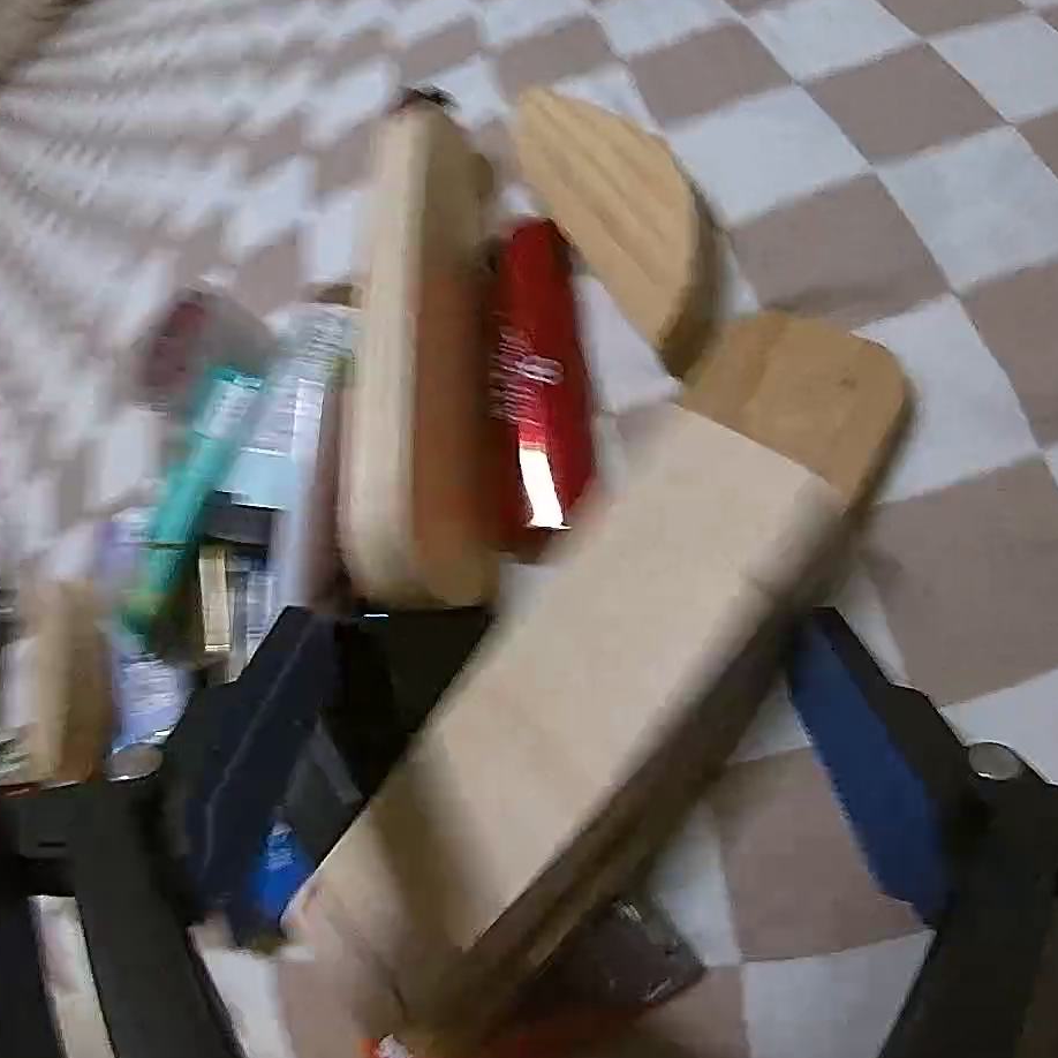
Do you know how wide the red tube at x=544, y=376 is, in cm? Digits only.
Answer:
2
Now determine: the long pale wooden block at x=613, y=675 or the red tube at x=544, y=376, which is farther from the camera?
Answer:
red tube
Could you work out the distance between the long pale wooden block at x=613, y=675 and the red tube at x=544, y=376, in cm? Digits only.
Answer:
7
